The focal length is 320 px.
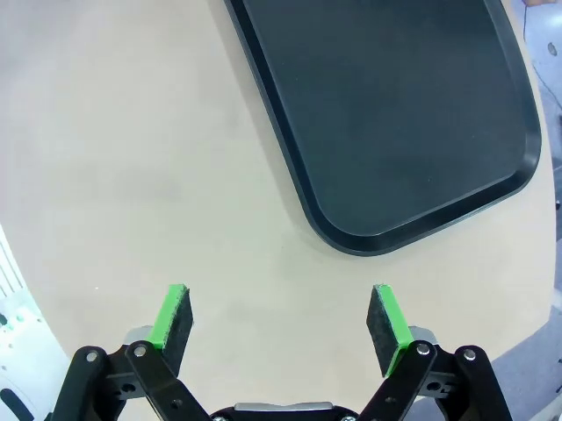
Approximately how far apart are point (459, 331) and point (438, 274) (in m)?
0.088

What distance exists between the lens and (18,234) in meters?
0.246

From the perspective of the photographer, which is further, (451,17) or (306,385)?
(306,385)

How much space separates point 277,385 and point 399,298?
0.154 meters

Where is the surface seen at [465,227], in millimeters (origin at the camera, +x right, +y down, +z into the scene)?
(179, 9, 275)

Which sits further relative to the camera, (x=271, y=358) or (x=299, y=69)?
(x=271, y=358)

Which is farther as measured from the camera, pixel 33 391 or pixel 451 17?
pixel 33 391

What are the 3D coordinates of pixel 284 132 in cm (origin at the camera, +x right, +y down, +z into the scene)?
(0.2, -6.5, 23.6)

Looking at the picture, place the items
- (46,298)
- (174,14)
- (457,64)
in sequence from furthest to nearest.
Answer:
(46,298)
(457,64)
(174,14)

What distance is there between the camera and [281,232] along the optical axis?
0.863 ft

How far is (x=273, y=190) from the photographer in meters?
0.254

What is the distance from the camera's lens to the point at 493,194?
0.848 ft

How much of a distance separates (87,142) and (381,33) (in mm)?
267

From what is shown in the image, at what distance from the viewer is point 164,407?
0.223ft

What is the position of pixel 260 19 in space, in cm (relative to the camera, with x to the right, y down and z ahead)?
(-1.7, -15.8, 21.8)

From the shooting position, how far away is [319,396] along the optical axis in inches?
12.16

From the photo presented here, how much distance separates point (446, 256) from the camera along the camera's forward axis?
280 mm

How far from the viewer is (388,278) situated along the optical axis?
0.919 ft

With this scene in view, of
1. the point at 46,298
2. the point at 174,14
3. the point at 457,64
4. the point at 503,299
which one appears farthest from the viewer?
the point at 503,299

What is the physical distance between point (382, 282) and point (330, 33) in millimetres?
223

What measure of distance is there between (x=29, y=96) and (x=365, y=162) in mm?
319

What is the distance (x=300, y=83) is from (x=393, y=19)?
10.4 cm

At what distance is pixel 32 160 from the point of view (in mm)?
231
